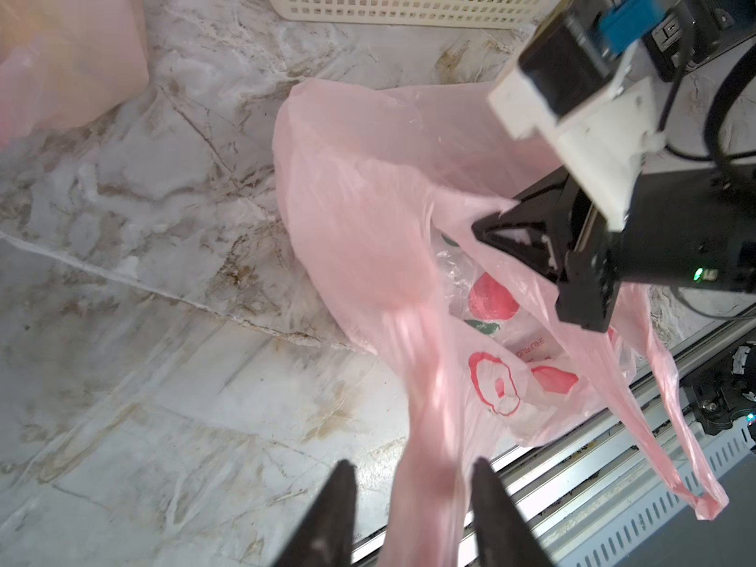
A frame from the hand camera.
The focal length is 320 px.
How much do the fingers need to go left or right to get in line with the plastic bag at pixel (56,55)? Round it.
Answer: Left: 9 inches
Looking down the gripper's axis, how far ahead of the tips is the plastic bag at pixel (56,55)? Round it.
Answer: 7 inches
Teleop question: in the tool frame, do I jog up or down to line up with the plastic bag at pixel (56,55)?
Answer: Up
